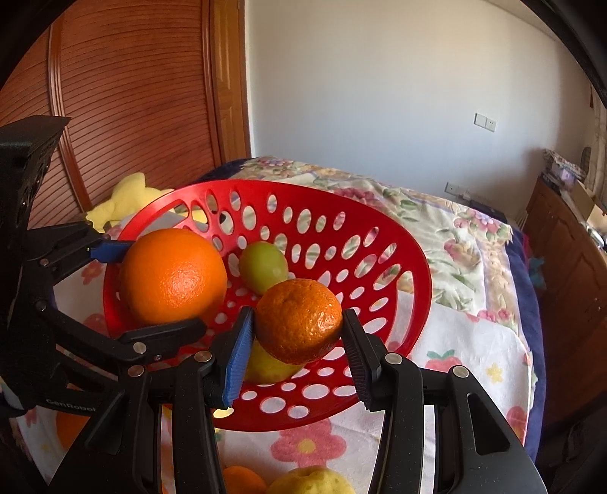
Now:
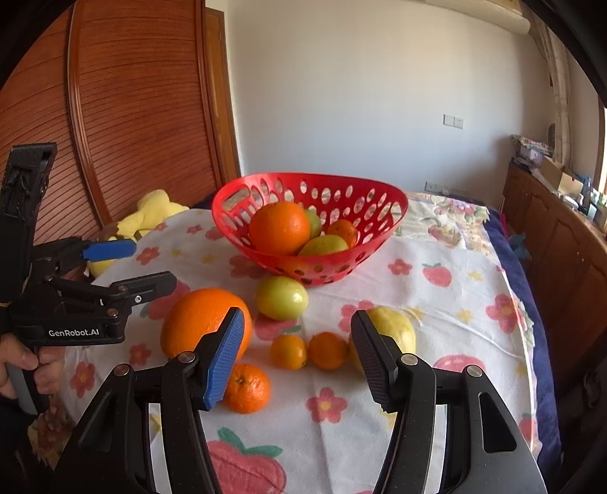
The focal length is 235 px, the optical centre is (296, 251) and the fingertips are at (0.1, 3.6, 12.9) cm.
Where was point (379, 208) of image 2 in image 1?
[381, 266]
